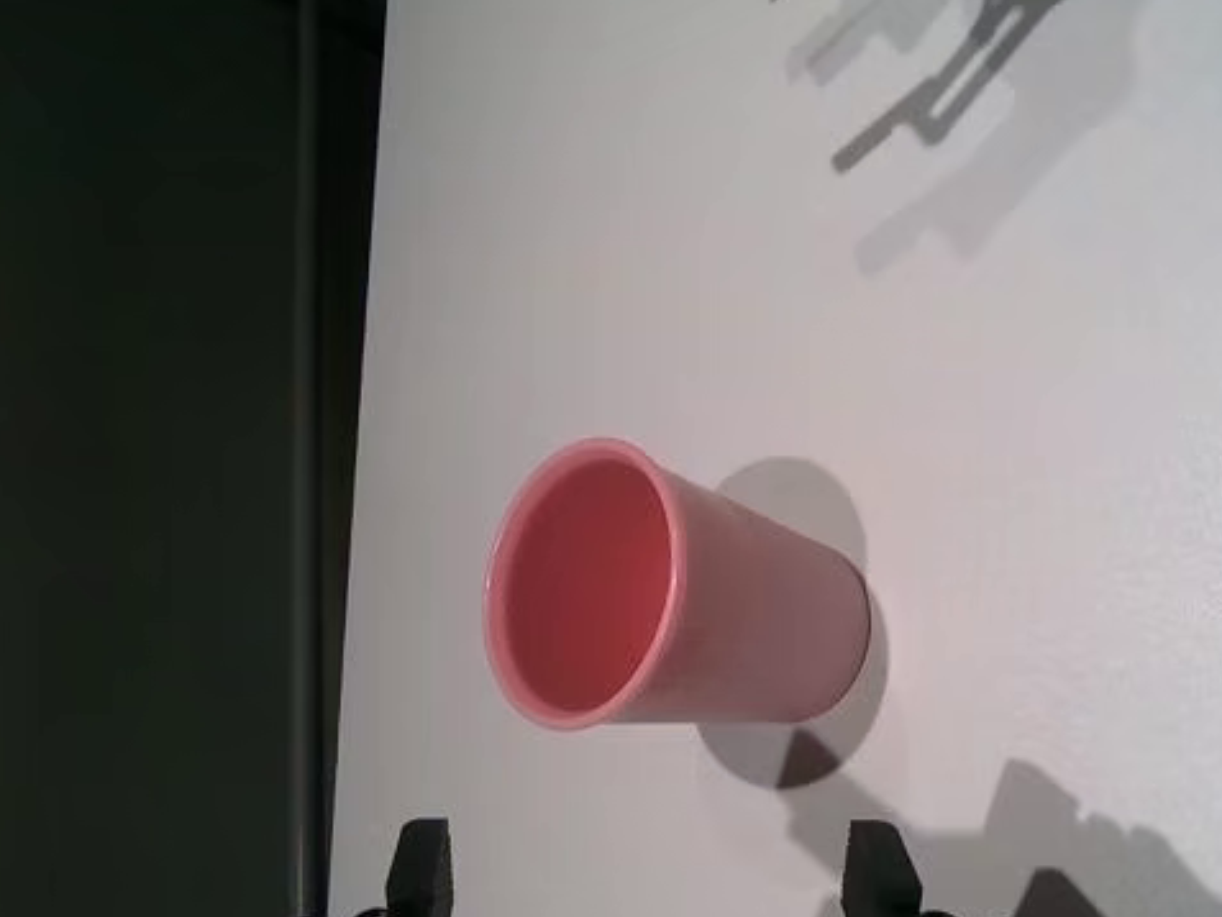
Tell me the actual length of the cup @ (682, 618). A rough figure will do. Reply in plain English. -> Roughly 101 millimetres at its longest.
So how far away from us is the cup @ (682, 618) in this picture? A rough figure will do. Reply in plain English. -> It's roughly 208 millimetres from the lens.
